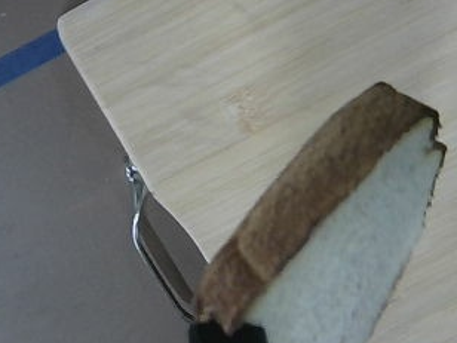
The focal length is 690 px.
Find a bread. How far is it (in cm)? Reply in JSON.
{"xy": [312, 263], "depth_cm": 15.6}
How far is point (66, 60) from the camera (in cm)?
26.3
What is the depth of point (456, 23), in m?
0.264
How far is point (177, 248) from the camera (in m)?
0.303
